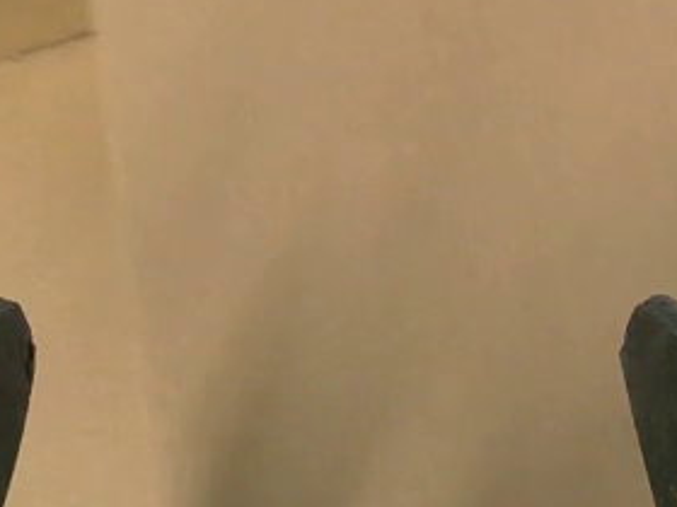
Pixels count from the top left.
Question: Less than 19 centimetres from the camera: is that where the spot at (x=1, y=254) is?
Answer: no

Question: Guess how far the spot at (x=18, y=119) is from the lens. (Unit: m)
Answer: Roughly 0.339 metres from the viewpoint.

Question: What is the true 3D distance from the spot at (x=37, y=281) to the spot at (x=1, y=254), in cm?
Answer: My estimate is 1.7 centimetres.

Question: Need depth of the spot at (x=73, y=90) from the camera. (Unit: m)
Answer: Its depth is about 0.333 metres.

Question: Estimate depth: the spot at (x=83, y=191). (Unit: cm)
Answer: Somewhere near 32.8 centimetres.

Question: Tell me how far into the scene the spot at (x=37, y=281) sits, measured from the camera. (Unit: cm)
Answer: 33.0 centimetres, roughly.

